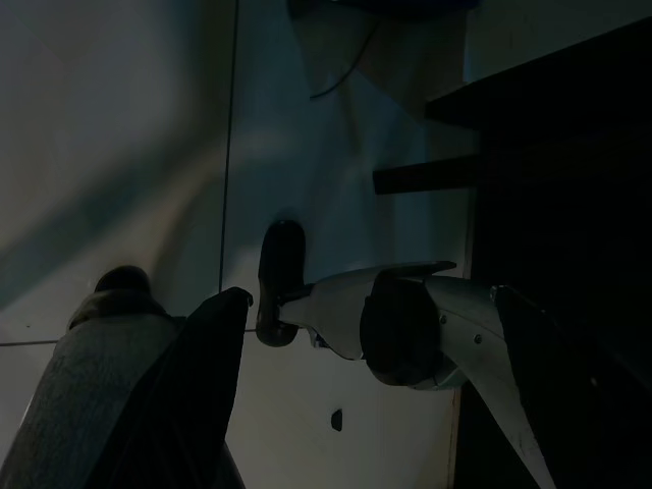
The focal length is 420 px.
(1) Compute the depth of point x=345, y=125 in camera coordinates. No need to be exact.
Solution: Approximately 66 centimeters
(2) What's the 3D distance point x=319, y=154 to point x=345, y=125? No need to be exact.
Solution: Approximately 7 centimeters
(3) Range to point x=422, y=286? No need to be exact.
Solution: Approximately 30 centimeters
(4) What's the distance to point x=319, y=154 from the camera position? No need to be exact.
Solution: Approximately 65 centimeters
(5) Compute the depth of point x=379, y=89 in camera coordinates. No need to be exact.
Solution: Approximately 69 centimeters
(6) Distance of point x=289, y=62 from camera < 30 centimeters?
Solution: No
